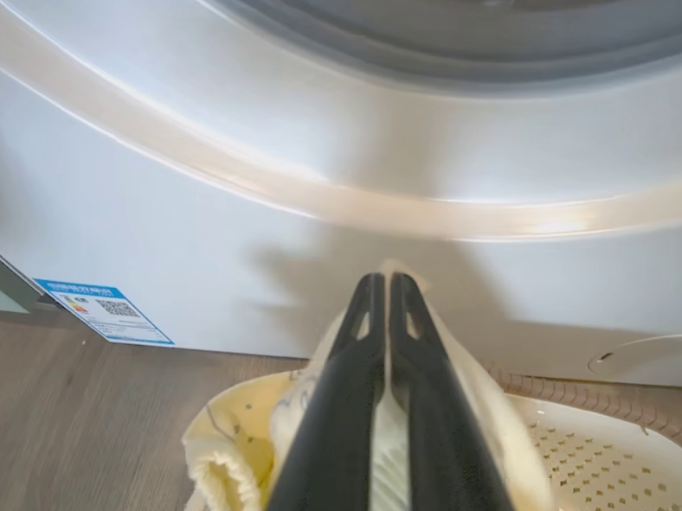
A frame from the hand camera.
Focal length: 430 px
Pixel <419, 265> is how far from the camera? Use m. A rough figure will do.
About 0.24m from the camera.
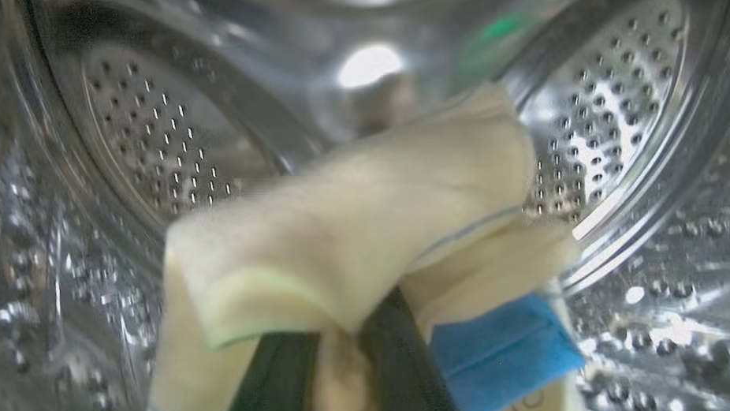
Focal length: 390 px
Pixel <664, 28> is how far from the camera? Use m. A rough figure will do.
About 0.25m from the camera.
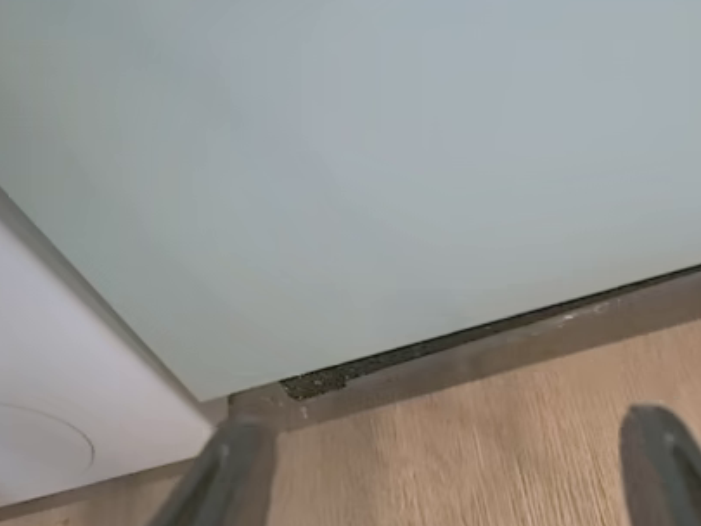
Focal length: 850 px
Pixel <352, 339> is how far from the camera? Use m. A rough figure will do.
About 0.41m from the camera.
